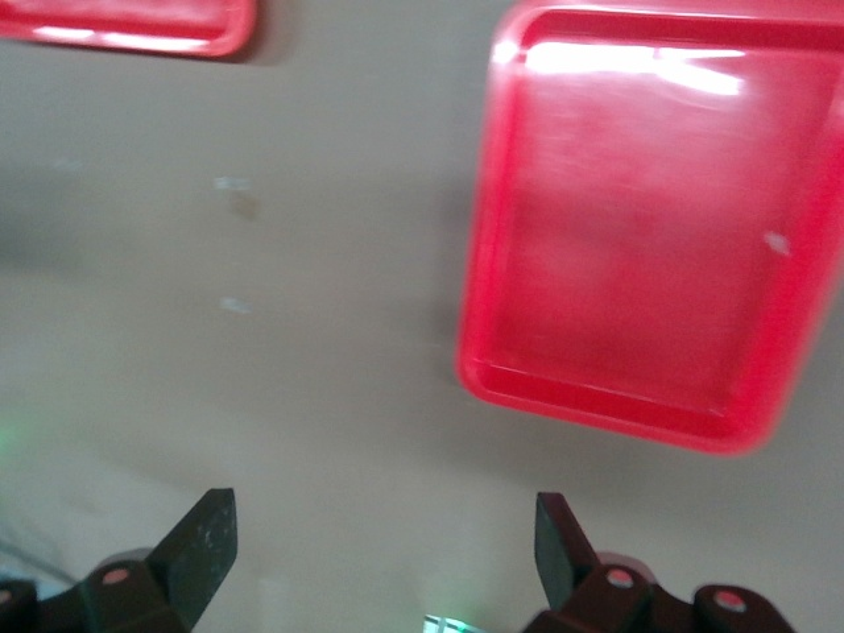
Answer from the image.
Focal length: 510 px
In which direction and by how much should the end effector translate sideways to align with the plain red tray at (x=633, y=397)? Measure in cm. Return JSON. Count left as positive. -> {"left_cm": -20.2}
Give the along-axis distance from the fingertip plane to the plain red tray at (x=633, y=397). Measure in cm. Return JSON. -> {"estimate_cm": 29.1}
